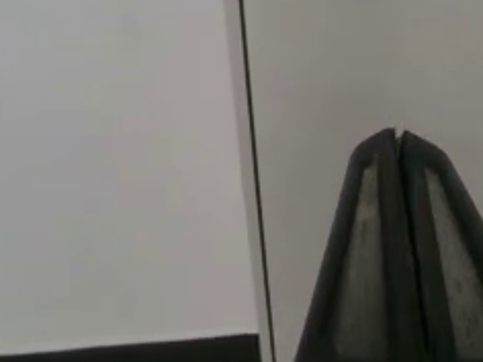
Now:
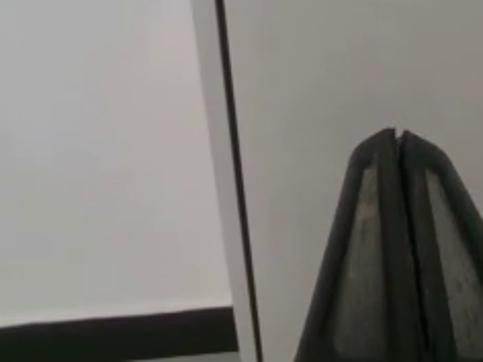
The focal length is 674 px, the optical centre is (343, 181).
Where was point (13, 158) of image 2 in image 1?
[104, 234]
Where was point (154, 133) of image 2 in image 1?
[202, 217]
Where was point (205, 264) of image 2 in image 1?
[234, 303]
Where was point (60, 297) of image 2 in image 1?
[127, 326]
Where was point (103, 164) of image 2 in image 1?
[165, 237]
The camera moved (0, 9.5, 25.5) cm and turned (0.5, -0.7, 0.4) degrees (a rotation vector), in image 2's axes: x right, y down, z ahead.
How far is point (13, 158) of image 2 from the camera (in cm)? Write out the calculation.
Match in image 1: (104, 234)
Lens distortion: small
Corrected for the turn = (104, 234) rotated by (-0.5, 0.7, -0.4) degrees = (113, 241)
Shift in x = 113 - 13 = 100 px
Pixels from centre = 113 - 343 = -230 px
Depth = (focal length × move right - pixels from centre × move ahead) / shift = (674 × 0 - (-230) × 25.5) / 100 = (0 - (-5865)) / 100 = 5865 / 100 = 58.6 cm
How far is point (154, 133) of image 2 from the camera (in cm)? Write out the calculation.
Match in image 1: (202, 217)
Lens distortion: small
Corrected for the turn = (202, 217) rotated by (-0.5, 0.7, -0.4) degrees = (211, 224)
Shift in y = 224 - 133 = 91 px
Pixels from centre = 224 - 181 = 43 px
Depth = (focal length × move down - pixels from centre × move ahead) / shift = (674 × 9.5 - 43 × 25.5) / 91 = (6403 - 1096.5) / 91 = 5306.5 / 91 = 58.3 cm
